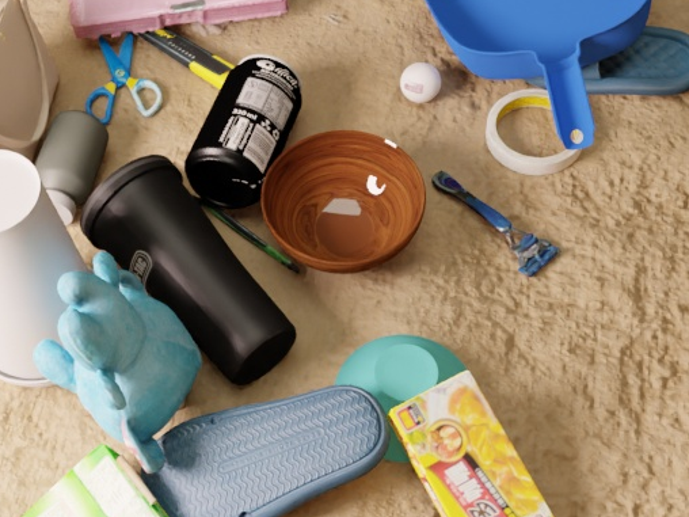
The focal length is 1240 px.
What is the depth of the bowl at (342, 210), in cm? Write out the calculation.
Opposite edges: (259, 202), (426, 201)
Real size across the view ≈ 15.3 cm
Size in the image = √((426 - 259)² + (202 - 201)²) = 167 px
Depth = focal length · real size / size in the image = 1240 · 15.3 / 167 = 113.6 cm
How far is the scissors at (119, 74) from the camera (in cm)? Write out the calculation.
Opposite edges: (107, 39), (107, 125)
Real size across the view ≈ 9.0 cm
Size in the image = 125 - 39 = 86 px
Depth = focal length · real size / size in the image = 1240 · 9.0 / 86 = 129.8 cm
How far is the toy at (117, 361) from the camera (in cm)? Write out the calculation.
Opposite edges: (98, 251), (156, 471)
Real size across the view ≈ 18.2 cm
Size in the image = √((156 - 98)² + (471 - 251)²) = 228 px
Depth = focal length · real size / size in the image = 1240 · 18.2 / 228 = 99.0 cm
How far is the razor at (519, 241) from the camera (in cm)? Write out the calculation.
Opposite edges: (431, 181), (550, 261)
Real size across the view ≈ 13.3 cm
Size in the image = √((550 - 431)² + (261 - 181)²) = 143 px
Depth = focal length · real size / size in the image = 1240 · 13.3 / 143 = 115.3 cm
